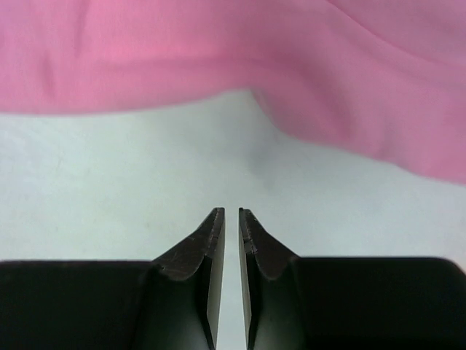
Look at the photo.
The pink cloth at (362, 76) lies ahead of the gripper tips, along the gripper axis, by 5.8 cm.
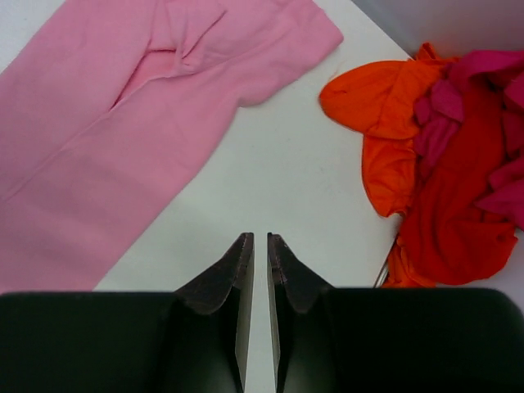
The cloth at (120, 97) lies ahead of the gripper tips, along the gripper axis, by 24.8 cm.
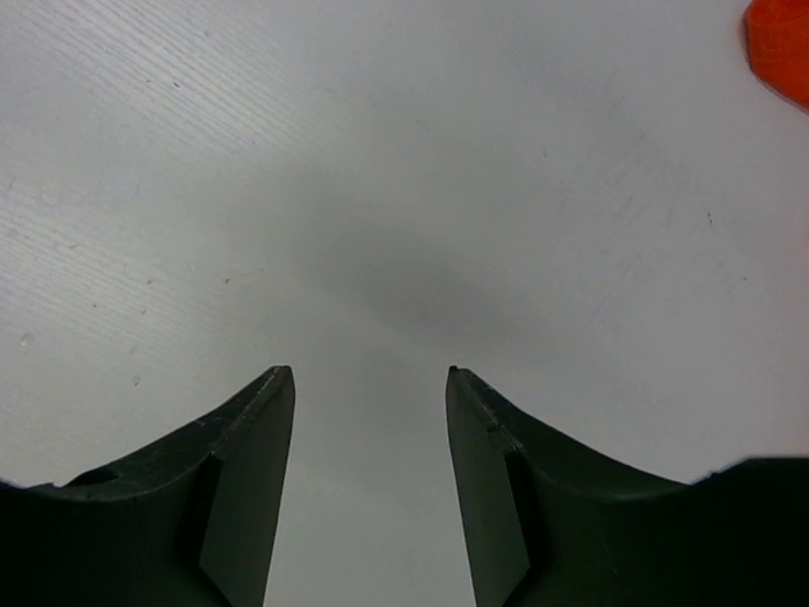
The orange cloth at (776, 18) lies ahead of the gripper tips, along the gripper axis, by 20.6 cm.
